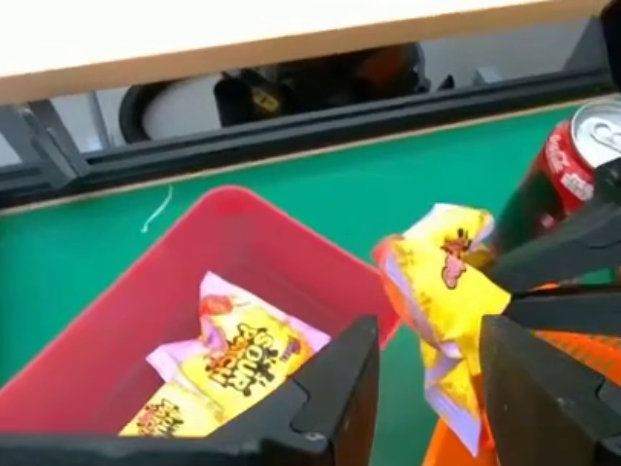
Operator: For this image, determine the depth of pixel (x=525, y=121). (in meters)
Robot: About 0.404 meters.
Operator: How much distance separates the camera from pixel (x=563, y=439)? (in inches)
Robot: About 2.4 inches.
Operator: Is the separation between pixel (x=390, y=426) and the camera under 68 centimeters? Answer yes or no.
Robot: Yes.
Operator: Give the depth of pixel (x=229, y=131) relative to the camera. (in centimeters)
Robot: About 37.3 centimeters.
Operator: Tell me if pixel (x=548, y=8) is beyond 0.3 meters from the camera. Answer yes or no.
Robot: Yes.
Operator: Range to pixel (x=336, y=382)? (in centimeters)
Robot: About 7.1 centimeters.
